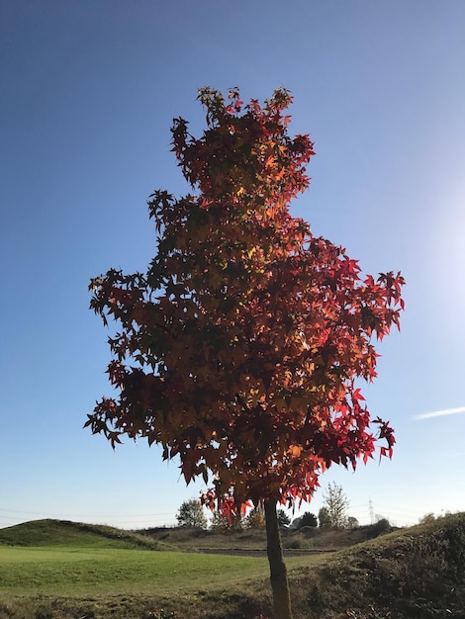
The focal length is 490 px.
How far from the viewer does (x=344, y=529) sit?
1547 inches

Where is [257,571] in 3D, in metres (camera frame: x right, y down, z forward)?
(0.82, 8.55, 15.93)

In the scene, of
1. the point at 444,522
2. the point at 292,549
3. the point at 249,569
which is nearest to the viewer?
the point at 444,522

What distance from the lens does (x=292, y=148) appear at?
7207 mm

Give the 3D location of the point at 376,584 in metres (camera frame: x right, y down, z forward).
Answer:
(3.15, 6.04, 10.69)

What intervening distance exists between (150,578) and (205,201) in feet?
47.3

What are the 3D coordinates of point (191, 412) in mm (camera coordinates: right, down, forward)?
(-427, 1076, 5074)

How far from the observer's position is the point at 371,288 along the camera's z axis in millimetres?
6023

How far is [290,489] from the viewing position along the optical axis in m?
6.29

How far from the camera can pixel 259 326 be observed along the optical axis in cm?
593

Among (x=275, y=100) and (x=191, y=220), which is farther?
(x=275, y=100)

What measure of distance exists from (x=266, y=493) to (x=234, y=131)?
15.9ft

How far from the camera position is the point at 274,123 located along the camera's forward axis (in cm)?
710

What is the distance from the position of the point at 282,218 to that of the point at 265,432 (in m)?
3.28

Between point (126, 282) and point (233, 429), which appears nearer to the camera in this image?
point (233, 429)

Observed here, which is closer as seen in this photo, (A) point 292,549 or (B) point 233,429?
(B) point 233,429

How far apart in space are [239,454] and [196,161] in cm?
400

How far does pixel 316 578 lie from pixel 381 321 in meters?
8.03

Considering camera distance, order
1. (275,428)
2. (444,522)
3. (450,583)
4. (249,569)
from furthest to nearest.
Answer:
(249,569) → (444,522) → (450,583) → (275,428)

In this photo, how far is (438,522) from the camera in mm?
14469

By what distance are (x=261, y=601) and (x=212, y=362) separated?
7589 millimetres

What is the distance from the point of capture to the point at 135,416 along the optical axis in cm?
541

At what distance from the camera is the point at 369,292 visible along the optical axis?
598 cm
